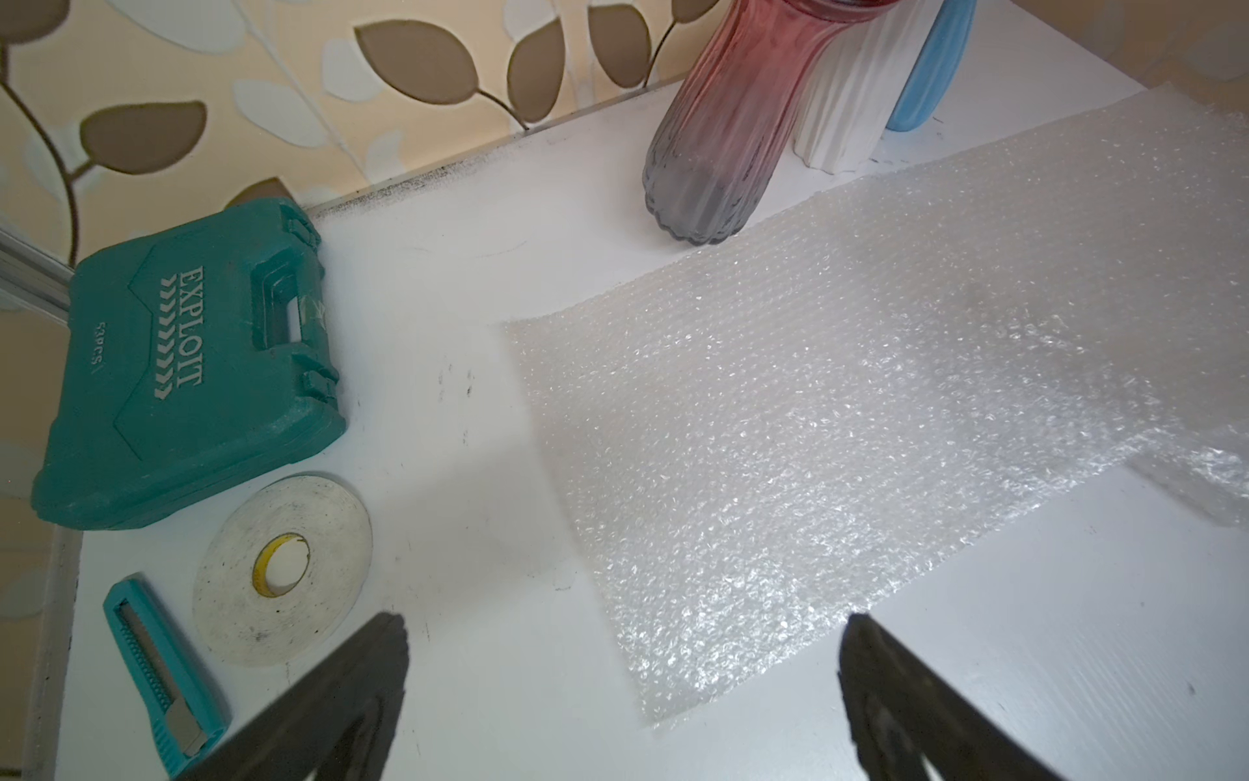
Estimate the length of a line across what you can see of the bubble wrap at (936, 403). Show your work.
Actual size: about 31.3 cm
Opposite edges: (846, 185), (989, 529)
Apparent size = sqrt((989 - 846)^2 + (529 - 185)^2) = 373 px
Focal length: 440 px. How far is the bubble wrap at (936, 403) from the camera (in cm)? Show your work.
Depth = focal length * actual size / apparent size = 440 * 31.3 / 373 = 36.9 cm
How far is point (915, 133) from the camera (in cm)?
46.5
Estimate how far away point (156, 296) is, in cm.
36.6
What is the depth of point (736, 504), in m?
0.32
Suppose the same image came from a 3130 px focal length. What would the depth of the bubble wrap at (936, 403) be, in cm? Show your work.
Depth = focal length * actual size / apparent size = 3130 * 31.3 / 373 = 262.7 cm
